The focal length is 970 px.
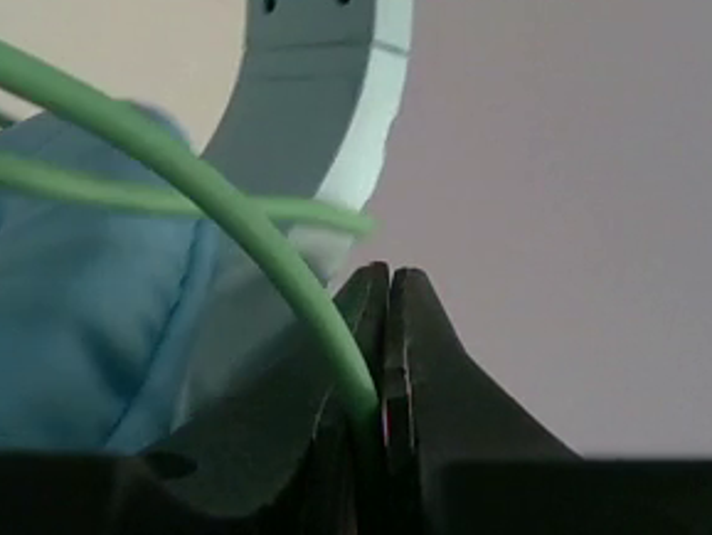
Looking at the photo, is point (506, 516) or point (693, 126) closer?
point (506, 516)

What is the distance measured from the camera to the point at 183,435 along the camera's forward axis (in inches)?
3.30

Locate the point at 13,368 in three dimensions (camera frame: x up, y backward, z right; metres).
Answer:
(-0.013, -0.134, -0.046)

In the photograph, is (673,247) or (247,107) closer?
(247,107)

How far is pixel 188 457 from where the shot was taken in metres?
0.08

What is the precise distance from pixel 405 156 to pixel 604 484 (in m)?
0.62

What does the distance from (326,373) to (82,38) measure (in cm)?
42.4

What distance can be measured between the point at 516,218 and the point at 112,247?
500 millimetres

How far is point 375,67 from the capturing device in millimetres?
152

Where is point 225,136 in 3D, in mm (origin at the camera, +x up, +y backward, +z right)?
(23, -172, -23)

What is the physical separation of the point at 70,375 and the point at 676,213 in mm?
499

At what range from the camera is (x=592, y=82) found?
0.57 m

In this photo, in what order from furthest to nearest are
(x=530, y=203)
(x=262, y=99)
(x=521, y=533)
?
(x=530, y=203), (x=262, y=99), (x=521, y=533)

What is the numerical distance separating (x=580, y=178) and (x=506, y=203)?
53 mm

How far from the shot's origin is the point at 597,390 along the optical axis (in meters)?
0.64

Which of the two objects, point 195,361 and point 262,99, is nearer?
point 195,361

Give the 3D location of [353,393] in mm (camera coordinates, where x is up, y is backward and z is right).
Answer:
(-12, -93, 0)

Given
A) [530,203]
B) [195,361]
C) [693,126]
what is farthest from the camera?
[530,203]

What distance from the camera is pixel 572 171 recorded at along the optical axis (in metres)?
0.59

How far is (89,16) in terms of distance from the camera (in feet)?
1.59

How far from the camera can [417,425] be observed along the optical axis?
0.278 feet

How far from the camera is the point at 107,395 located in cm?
13.7
